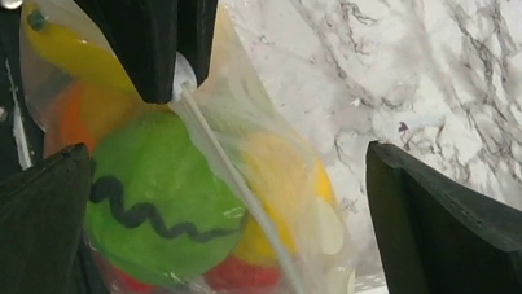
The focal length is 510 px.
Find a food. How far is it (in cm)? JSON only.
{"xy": [163, 220], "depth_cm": 20.7}
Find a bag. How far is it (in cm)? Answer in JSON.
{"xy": [215, 229], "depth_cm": 20.8}
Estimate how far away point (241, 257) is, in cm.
21.3
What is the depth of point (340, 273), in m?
0.250
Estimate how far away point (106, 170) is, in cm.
21.1
